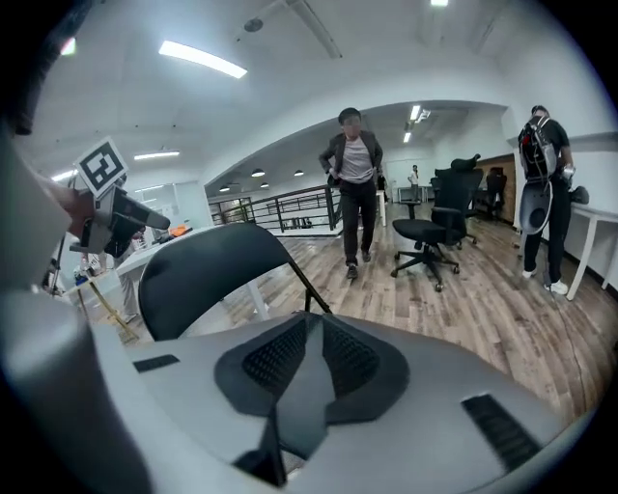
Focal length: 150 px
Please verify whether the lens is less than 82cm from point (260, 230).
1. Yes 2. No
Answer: 1
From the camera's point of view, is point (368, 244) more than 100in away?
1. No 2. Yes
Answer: 1
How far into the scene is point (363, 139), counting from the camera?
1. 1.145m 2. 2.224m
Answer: 1
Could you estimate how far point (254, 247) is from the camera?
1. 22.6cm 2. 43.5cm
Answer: 2
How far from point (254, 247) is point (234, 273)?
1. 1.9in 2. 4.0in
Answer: 2
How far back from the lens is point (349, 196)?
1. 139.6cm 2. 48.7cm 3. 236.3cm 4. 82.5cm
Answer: 1
